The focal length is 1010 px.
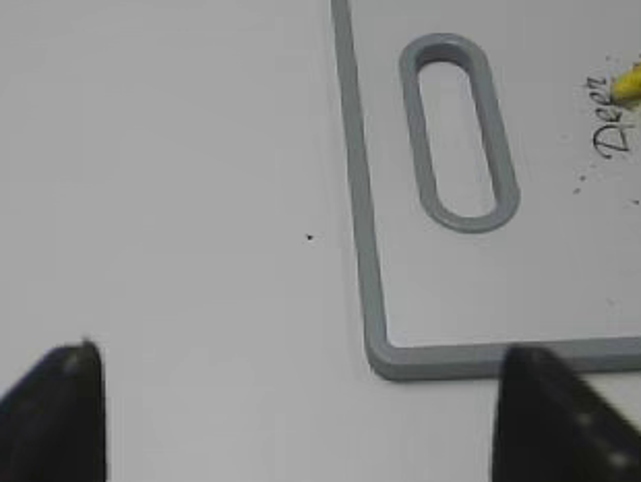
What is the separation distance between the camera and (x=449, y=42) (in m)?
0.46

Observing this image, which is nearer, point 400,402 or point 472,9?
point 400,402

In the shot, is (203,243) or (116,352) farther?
(203,243)

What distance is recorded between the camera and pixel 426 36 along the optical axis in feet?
1.52

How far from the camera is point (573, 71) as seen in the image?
44.9 cm

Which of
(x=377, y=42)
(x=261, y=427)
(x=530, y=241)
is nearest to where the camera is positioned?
(x=261, y=427)

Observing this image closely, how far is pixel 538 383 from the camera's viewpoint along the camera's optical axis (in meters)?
0.11

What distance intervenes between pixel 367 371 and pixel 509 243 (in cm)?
7.7

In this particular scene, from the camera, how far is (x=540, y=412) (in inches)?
4.03

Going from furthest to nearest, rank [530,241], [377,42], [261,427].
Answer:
[377,42] → [530,241] → [261,427]

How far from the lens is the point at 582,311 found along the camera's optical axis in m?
0.38

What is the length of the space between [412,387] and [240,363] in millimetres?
63

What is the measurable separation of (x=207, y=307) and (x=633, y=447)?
1.000ft

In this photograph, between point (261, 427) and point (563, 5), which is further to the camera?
point (563, 5)

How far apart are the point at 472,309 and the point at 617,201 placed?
7.7 centimetres

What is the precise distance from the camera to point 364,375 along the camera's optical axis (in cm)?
37.5

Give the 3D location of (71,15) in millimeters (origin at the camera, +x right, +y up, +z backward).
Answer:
(-123, 111, -488)

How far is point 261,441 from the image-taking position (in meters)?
0.36

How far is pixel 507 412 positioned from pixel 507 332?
270 mm

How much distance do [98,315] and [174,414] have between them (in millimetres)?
53

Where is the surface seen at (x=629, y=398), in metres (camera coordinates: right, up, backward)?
(0.108, -0.054, -0.369)

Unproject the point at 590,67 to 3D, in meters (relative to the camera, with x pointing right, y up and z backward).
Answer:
(0.119, 0.077, -0.450)

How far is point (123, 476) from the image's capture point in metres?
0.35
